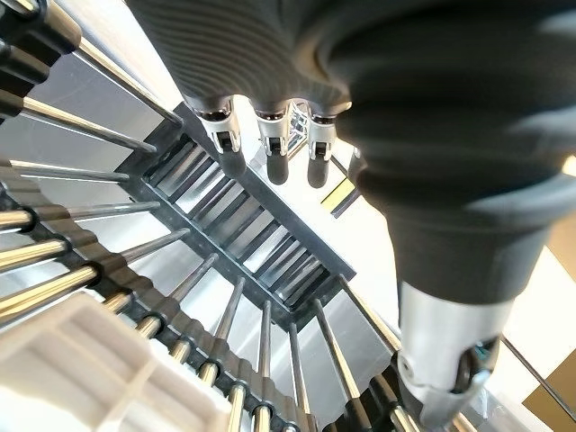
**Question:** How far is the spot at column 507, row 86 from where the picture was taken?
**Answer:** 42 mm or so.

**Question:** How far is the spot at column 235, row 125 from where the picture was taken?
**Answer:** 146 mm or so.

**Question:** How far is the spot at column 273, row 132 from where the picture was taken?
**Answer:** 155 mm or so.

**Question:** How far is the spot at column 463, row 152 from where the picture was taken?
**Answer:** 47 mm or so.

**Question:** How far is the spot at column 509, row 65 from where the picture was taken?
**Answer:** 40 mm or so.

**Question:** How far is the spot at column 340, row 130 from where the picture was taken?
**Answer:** 62 mm or so.

